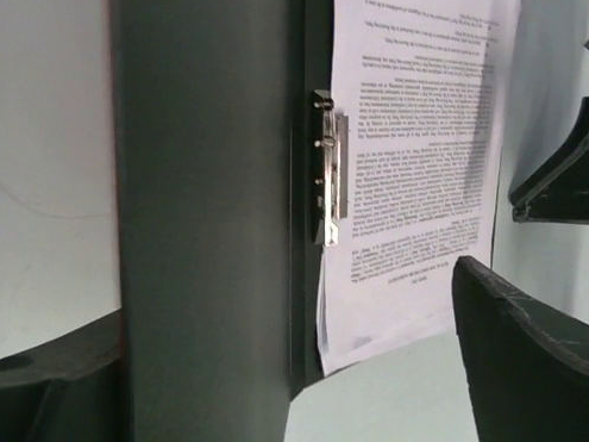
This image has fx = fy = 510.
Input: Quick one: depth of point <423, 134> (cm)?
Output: 42 centimeters
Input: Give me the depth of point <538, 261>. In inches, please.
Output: 20 inches
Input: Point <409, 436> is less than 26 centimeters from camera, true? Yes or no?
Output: no
